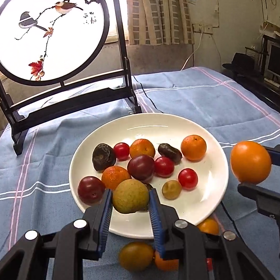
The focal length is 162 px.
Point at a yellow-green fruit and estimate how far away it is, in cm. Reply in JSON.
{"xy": [130, 196], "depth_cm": 10.8}
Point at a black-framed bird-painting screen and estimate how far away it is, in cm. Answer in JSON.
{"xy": [48, 31], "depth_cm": 25.7}
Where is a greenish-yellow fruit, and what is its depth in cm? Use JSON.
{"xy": [136, 255], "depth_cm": 15.0}
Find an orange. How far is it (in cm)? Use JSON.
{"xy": [251, 162], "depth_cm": 9.6}
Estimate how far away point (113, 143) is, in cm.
31.9
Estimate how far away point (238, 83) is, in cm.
93.5
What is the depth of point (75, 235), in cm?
6.9
